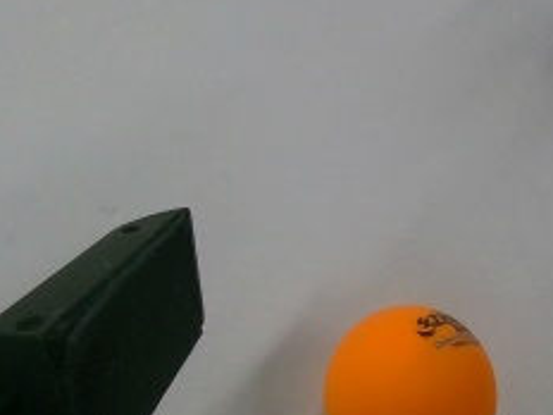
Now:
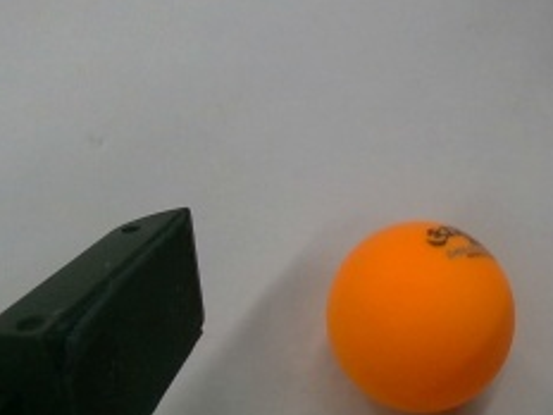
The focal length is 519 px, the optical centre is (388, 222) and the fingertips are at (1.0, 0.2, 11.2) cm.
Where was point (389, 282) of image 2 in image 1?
[381, 369]
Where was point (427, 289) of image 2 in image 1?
[416, 378]
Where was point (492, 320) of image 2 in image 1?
[476, 403]
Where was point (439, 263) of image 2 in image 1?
[428, 351]
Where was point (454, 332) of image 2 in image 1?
out of view
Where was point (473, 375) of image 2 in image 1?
out of view
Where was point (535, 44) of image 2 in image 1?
[525, 107]
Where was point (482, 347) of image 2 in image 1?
out of view
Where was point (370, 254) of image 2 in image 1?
[365, 336]
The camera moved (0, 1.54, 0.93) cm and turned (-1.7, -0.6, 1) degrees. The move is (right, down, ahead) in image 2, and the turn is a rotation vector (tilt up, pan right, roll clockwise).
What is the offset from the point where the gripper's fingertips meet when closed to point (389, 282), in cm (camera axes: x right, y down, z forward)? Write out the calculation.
Match in image 1: (381, 369)
Lens distortion: small
With the camera's turn undone = (381, 369) rotated by (1.7, 0.6, -1) degrees = (389, 353)
Parallax in y = 353 - 282 = 71 px
Pixels from centre = 353 - 222 = 131 px
Depth = (focal length * move down - pixels from centre * move ahead) / parallax = (519 * 1.54 - 131 * 0.93) / 71 = (799.26 - 121.83) / 71 = 677.43 / 71 = 9.5 cm
Right of the camera = (x - centre x) * depth / focal length = (389 - 388) * 9.5 / 519 = 0.0 cm
Down from the camera = (y - centre y) * depth / focal length = (282 - 222) * 9.5 / 519 = 1.1 cm
From the fingertips = (right, down, depth) - fingertips = (0.0, 1.1, 9.5) - (1.0, 0.2, 11.2) = (-1.0, 0.9, -1.7) cm
Between the fingers? yes
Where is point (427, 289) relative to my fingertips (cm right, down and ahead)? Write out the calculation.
Match in image 1: (416, 378)
Lens distortion: small
With the camera's turn undone = (416, 378) rotated by (1.7, 0.6, -1) degrees = (424, 361)
Parallax in y = 361 - 289 = 72 px
Pixels from centre = 361 - 222 = 139 px
Depth = (focal length * move down - pixels from centre * move ahead) / parallax = (519 * 1.54 - 139 * 0.93) / 72 = (799.26 - 129.27) / 72 = 669.99 / 72 = 9.3 cm
Right of the camera = (x - centre x) * depth / focal length = (427 - 388) * 9.3 / 519 = 0.7 cm
Down from the camera = (y - centre y) * depth / focal length = (289 - 222) * 9.3 / 519 = 1.2 cm
From the fingertips = (right, down, depth) - fingertips = (0.7, 1.2, 9.3) - (1.0, 0.2, 11.2) = (-0.3, 1.0, -1.9) cm
Between the fingers? yes
